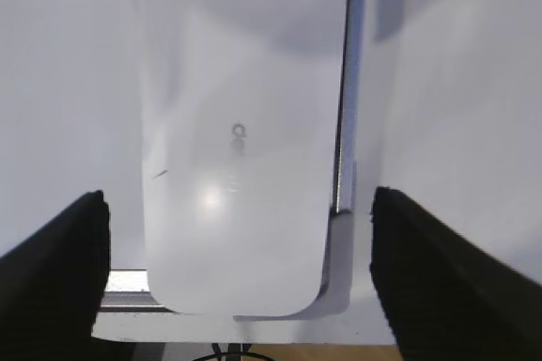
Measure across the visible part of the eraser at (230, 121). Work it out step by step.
Real span ≈ 5.8 cm
Edge pixels: (143, 119), (336, 124)
Apparent span = sqrt((336 - 143)^2 + (124 - 119)^2) = 193 px
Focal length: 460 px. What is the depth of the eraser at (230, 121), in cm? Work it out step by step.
Depth = focal length * real span / apparent span = 460 * 5.8 / 193 = 13.8 cm
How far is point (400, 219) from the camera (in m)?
0.100
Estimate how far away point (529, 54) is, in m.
0.176
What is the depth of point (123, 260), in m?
0.190
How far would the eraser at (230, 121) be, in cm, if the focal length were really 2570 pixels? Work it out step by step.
Depth = focal length * real span / apparent span = 2570 * 5.8 / 193 = 77.2 cm
